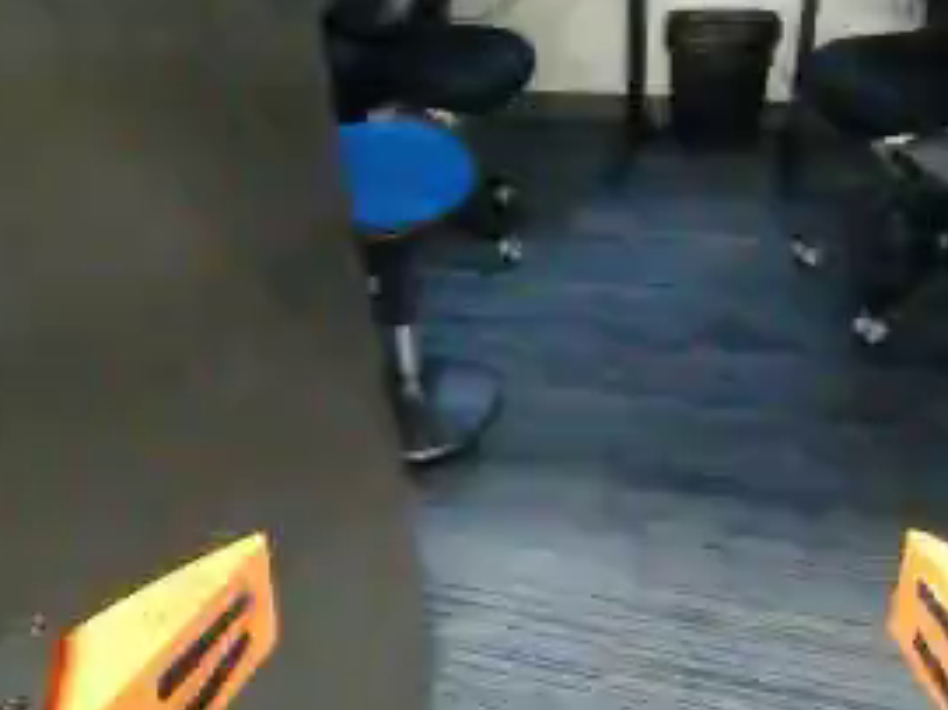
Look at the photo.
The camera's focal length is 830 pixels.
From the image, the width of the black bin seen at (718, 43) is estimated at 0.31 m.
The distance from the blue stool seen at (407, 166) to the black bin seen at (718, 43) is 1.68 m.
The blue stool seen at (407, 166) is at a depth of 1.34 m.
